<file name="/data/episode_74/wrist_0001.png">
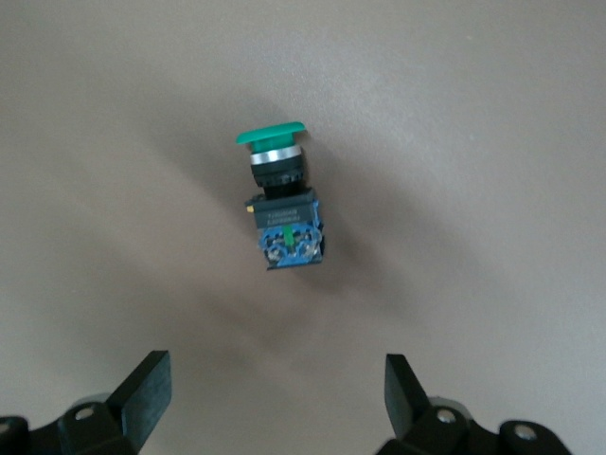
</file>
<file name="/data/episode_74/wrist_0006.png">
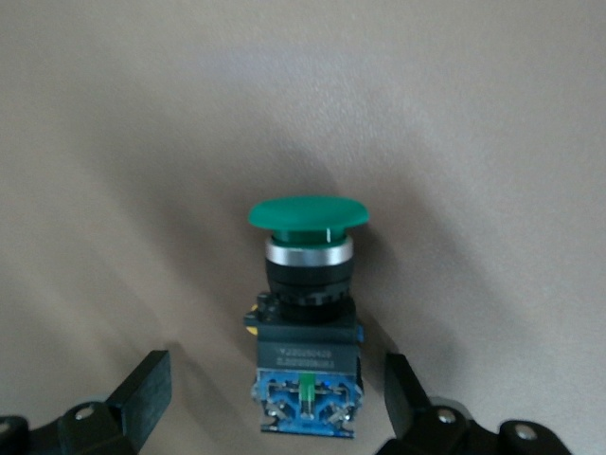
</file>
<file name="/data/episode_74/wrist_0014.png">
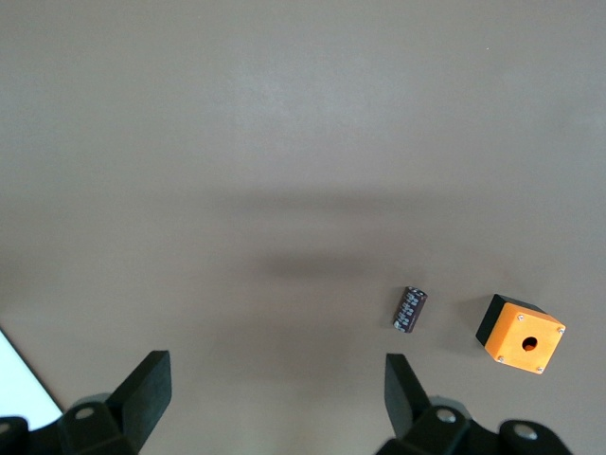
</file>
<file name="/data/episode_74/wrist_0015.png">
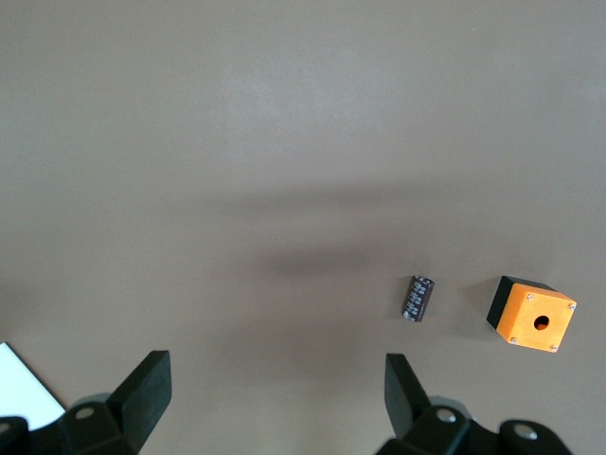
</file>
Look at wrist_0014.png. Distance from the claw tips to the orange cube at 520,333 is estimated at 0.45 metres.
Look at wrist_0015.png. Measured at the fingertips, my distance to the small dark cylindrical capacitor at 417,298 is 0.40 metres.
